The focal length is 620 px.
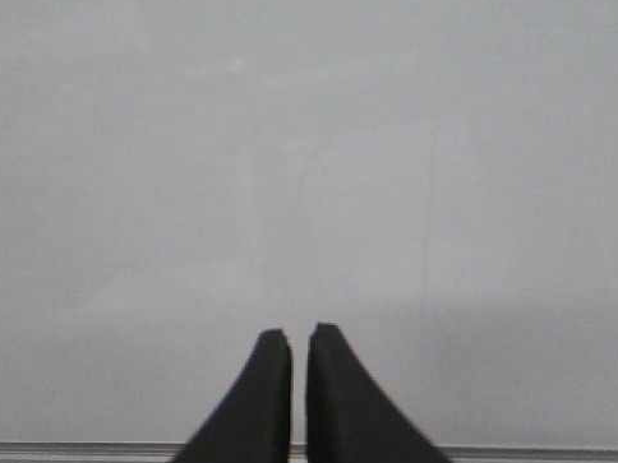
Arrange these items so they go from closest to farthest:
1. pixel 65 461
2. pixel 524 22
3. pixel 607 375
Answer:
1. pixel 524 22
2. pixel 607 375
3. pixel 65 461

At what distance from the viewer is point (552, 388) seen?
0.296 metres

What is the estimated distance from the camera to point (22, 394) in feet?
1.270

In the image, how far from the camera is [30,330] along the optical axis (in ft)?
1.181

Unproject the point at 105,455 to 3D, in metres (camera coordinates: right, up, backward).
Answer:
(-0.124, -0.136, -0.388)

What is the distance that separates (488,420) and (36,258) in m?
0.245

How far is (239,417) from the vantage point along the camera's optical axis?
0.085m

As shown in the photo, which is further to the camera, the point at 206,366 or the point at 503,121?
the point at 206,366

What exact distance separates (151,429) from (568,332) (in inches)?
9.32

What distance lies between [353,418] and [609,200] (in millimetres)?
202

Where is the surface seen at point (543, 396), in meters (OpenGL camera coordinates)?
(0.109, -0.077, -0.299)

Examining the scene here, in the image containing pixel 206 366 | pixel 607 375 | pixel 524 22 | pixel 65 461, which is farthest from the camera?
pixel 65 461

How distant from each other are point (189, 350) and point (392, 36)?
7.74 inches

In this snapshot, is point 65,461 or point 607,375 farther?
point 65,461

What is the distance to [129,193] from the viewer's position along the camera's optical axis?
300 millimetres

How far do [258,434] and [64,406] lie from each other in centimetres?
34.0

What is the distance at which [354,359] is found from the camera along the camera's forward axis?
0.103 meters

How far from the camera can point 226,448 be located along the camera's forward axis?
78 millimetres

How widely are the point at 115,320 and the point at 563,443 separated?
0.235 m

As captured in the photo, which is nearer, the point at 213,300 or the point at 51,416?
the point at 213,300

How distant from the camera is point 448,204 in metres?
0.264

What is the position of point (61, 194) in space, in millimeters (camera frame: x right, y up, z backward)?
(-123, 18, -310)

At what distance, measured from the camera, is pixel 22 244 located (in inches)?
13.02
